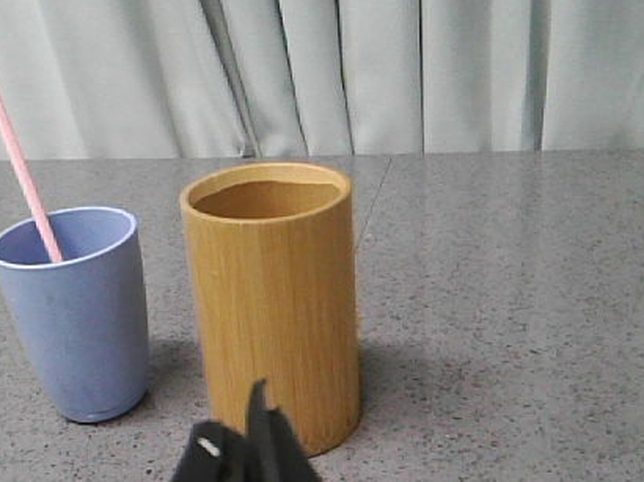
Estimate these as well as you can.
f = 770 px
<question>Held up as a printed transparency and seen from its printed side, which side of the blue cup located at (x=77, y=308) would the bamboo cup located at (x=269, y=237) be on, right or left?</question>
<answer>right</answer>
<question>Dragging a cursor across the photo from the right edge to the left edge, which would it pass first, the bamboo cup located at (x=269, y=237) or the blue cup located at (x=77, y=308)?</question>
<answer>the bamboo cup</answer>
